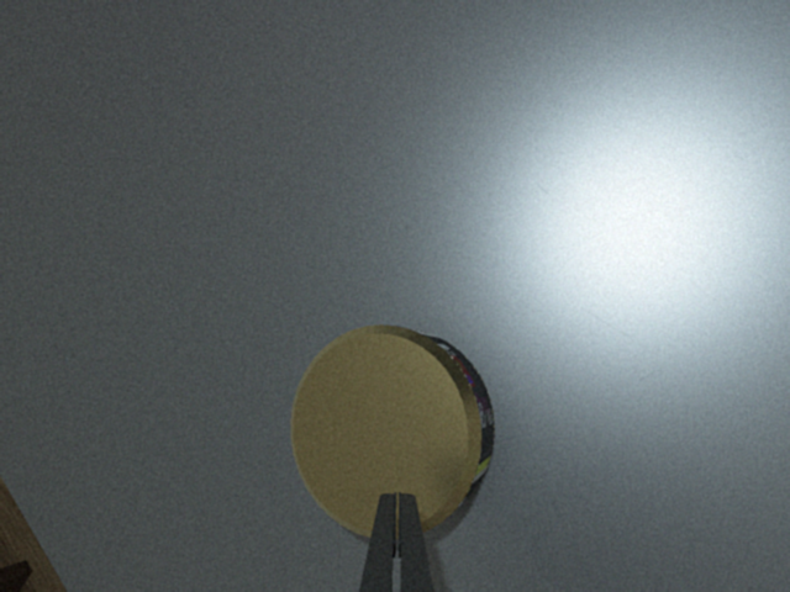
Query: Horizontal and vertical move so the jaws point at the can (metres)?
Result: 0.003 m left; 0.002 m up
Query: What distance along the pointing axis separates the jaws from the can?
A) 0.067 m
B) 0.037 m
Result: B)
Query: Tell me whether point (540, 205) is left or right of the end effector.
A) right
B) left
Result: A)
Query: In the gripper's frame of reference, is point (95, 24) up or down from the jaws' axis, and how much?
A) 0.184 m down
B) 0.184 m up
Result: B)
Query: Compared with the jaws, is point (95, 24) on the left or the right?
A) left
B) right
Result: A)
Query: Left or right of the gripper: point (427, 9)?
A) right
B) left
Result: A)
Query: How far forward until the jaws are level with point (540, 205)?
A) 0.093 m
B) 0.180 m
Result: A)
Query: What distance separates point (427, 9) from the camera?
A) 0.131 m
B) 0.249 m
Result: B)
